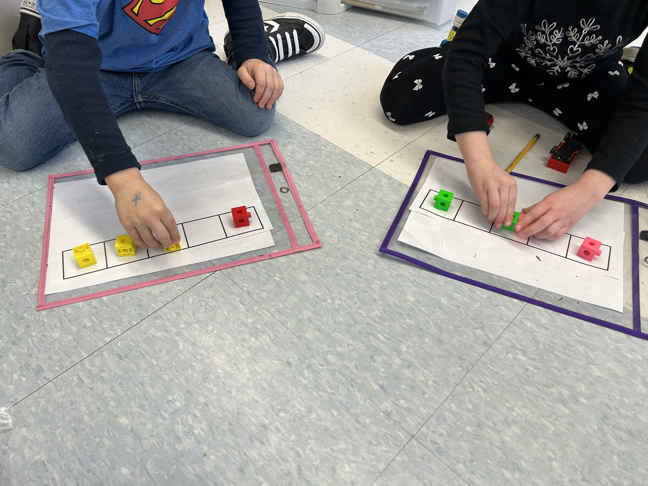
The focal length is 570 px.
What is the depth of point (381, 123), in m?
0.90
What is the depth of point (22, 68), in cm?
82.5
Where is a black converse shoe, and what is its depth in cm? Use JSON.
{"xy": [286, 36], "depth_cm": 101.1}
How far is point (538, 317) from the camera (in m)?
0.65
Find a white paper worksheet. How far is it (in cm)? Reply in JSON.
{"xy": [190, 214], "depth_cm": 72.5}
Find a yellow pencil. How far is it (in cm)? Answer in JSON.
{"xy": [523, 152], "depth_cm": 84.0}
